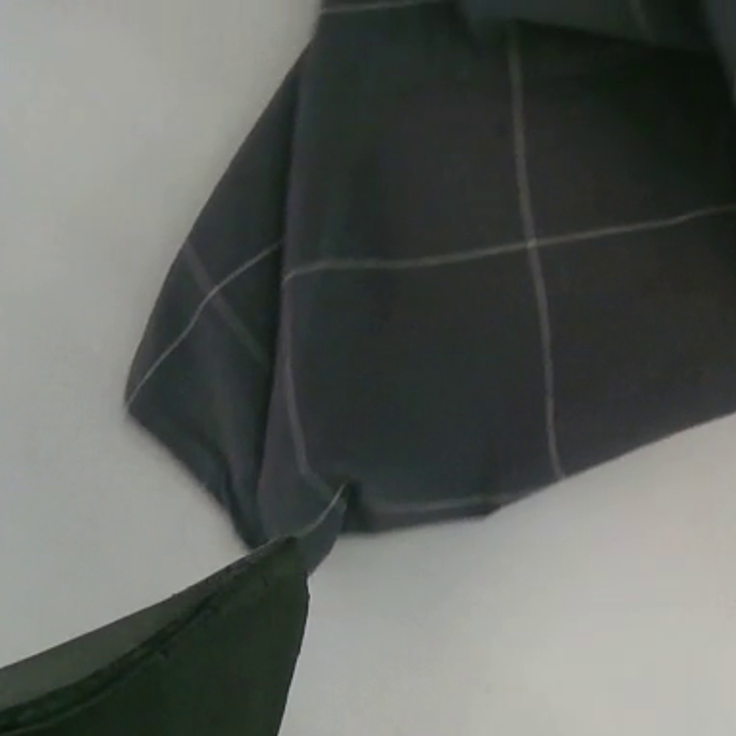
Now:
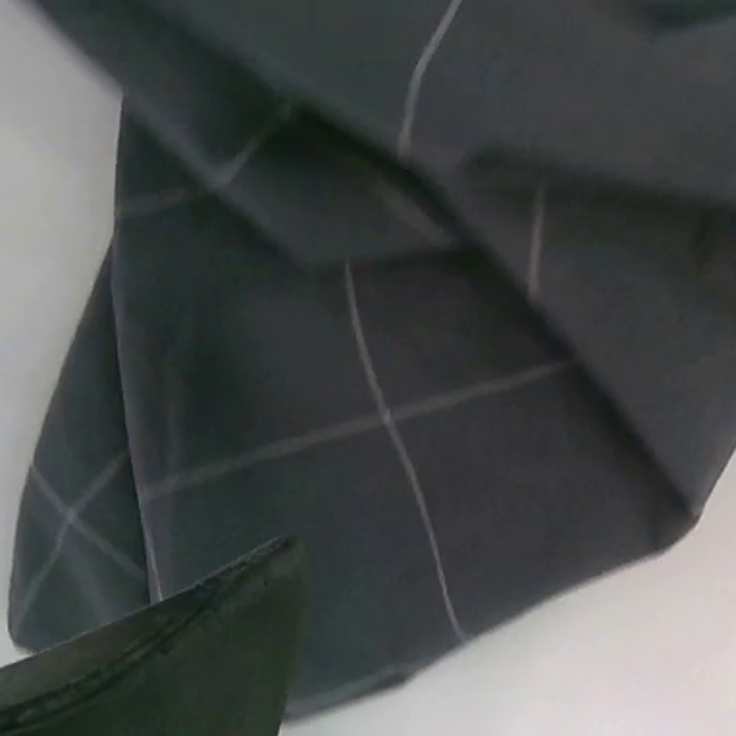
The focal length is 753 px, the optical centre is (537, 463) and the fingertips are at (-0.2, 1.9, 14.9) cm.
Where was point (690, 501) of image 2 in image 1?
out of view
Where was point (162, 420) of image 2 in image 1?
[320, 213]
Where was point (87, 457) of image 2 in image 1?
[242, 240]
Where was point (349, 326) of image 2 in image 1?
[511, 147]
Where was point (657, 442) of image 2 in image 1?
out of view
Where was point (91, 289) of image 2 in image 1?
[284, 78]
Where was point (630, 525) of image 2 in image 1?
out of view
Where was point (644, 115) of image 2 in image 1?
out of view
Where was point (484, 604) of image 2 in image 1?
[586, 438]
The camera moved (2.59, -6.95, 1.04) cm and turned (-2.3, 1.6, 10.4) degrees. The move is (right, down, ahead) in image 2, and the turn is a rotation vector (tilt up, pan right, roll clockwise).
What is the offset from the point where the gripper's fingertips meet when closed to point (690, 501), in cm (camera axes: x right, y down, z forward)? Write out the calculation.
Same point in image 1: out of view, so can't triangulate
Depth ≈ 22.2 cm
Right of the camera = (x - centre x) · depth / focal length = (690 - 537) · 22.2 / 753 = 4.5 cm
Down from the camera = (y - centre y) · depth / focal length = (501 - 463) · 22.2 / 753 = 1.1 cm
Offset = (right, down, depth) - fingertips = (4.5, 1.1, 22.2) - (-0.2, 1.9, 14.9) = (4.7, -0.8, 7.3) cm
Between the fingers? no
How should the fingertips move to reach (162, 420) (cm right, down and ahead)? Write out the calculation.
Same point in image 1: (320, 213)
Lens distortion: small
Corrected for the turn = (320, 213) rotated by (2.3, -1.6, -10.4) degrees = (249, 223)
Parallax in y = 223 - 420 = -197 px
Pixels from centre = 223 - 463 = -240 px
Depth = (focal length · move down - pixels from centre · move ahead) / parallax = (753 · (-6.95) - (-240) · 1.04) / (-197) = (-5233.35 - (-249.6)) / (-197) = -4983.75 / (-197) = 25.3 cm
Right of the camera = (x - centre x) · depth / focal length = (162 - 537) · 25.3 / 753 = -12.6 cm
Down from the camera = (y - centre y) · depth / focal length = (420 - 463) · 25.3 / 753 = -1.4 cm
Offset = (right, down, depth) - fingertips = (-12.6, -1.4, 25.3) - (-0.2, 1.9, 14.9) = (-12.4, -3.3, 10.4) cm
Between the fingers? no
